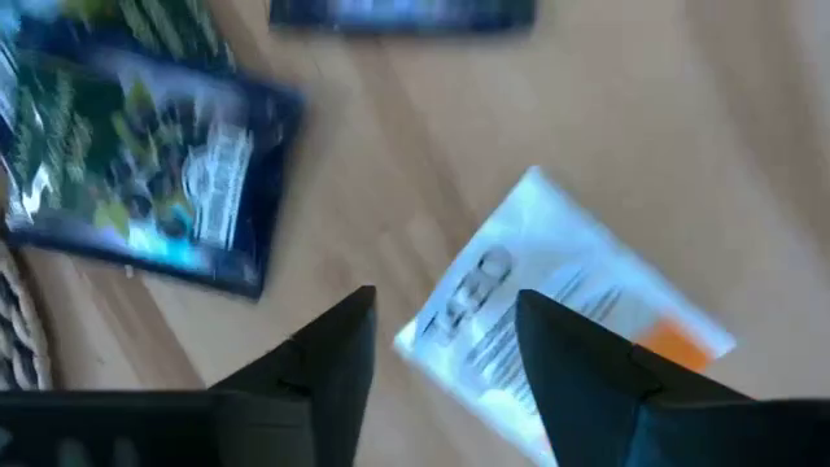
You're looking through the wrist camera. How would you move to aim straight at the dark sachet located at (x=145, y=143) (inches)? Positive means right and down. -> -3.5, -1.6
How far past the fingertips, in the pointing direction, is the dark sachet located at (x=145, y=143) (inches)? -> 1.0
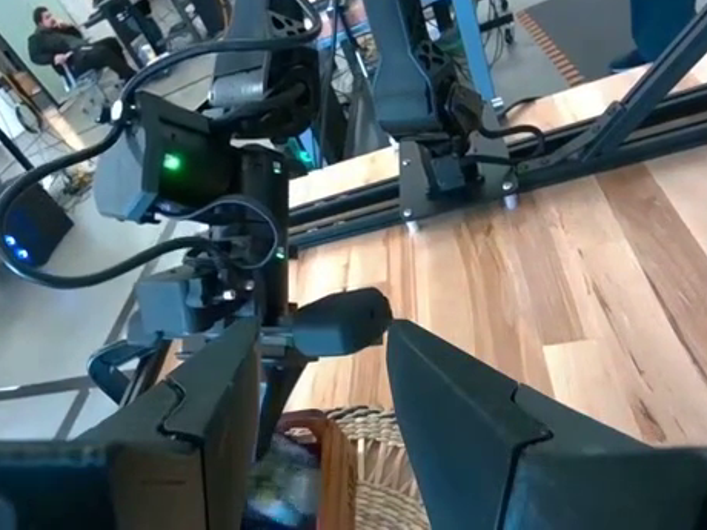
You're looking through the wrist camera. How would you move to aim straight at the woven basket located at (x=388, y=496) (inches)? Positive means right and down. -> 2.5, 9.3
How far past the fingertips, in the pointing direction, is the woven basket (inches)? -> 7.4
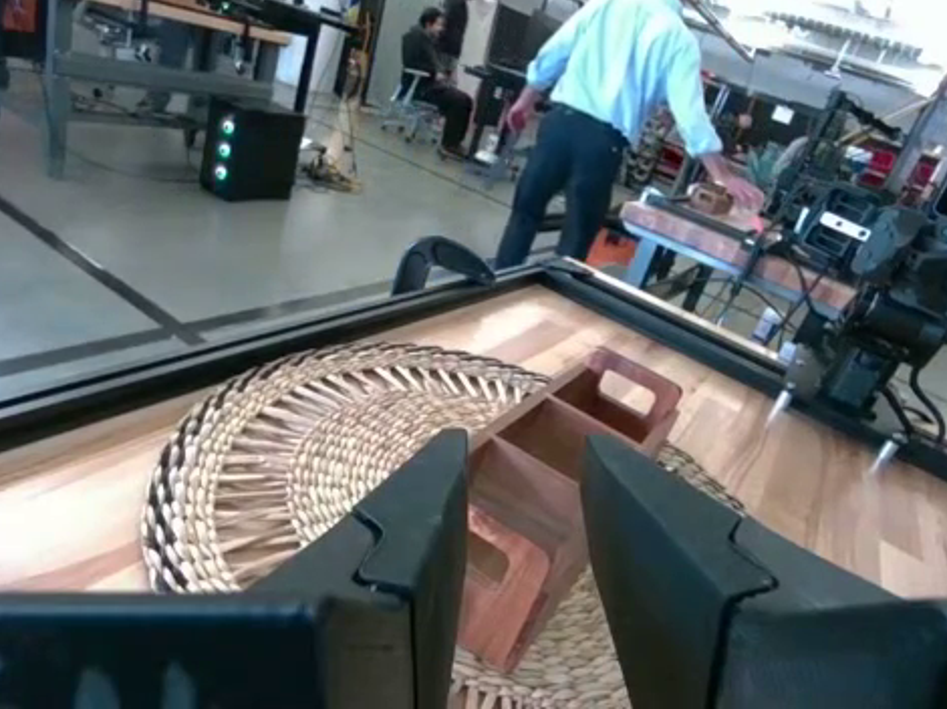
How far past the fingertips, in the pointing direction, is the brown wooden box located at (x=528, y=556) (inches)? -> 5.2
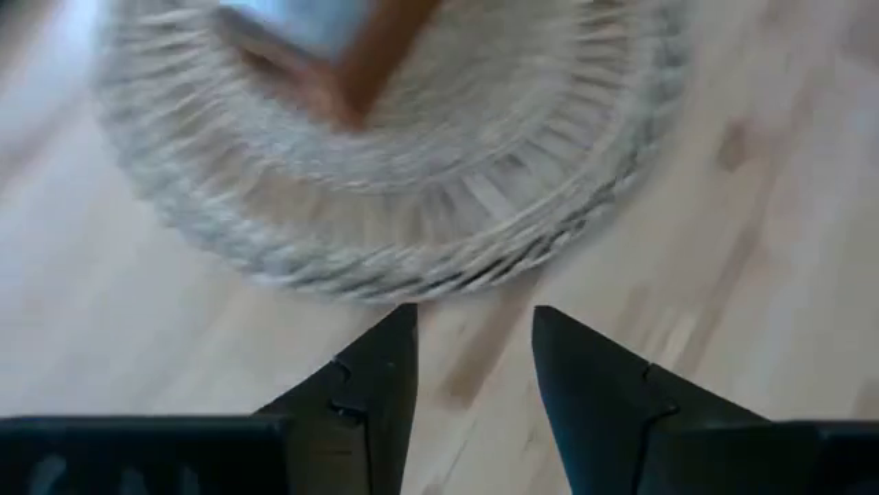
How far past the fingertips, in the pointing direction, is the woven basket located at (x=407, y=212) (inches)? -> 6.4
